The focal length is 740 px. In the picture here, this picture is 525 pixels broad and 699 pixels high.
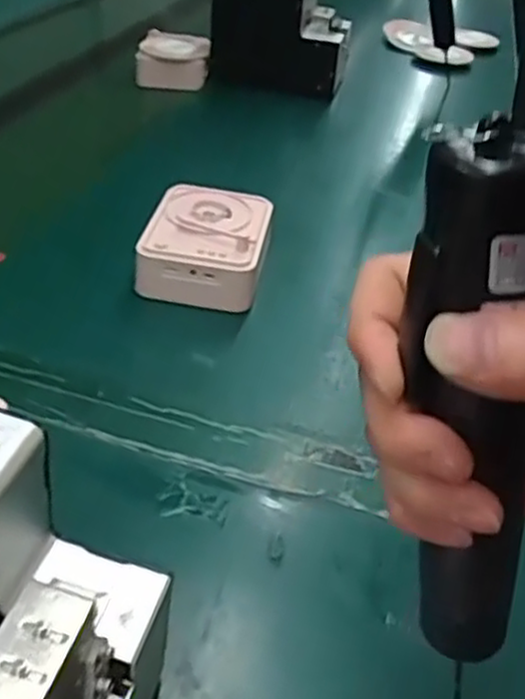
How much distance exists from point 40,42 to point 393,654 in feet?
4.173

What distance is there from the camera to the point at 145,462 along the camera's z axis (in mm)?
469

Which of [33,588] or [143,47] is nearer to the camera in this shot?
[33,588]

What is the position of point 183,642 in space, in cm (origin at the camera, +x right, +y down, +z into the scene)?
(-3.8, 14.2, 38.4)

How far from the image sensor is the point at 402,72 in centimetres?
115.3

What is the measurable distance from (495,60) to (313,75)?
1.355ft

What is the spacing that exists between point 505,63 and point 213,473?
1.036m

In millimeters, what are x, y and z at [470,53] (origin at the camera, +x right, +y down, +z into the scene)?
(345, -490, 1166)

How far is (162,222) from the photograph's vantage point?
1.976ft

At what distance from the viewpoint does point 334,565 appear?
0.427m

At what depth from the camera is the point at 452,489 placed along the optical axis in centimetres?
22.8

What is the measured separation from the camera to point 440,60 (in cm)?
115.0

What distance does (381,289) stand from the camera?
9.12 inches

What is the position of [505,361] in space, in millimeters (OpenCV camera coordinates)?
(61, 3, 186)

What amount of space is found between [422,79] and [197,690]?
0.996 meters

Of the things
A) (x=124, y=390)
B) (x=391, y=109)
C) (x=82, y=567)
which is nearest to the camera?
(x=82, y=567)

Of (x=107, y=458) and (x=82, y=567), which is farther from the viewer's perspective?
(x=107, y=458)

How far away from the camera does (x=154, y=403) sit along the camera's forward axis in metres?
0.509

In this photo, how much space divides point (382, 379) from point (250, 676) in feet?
0.709

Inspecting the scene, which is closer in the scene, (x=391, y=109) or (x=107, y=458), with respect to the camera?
(x=107, y=458)

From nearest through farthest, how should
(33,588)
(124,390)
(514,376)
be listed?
(514,376) < (33,588) < (124,390)

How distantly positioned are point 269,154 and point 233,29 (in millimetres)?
174

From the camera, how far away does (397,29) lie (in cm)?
122.5
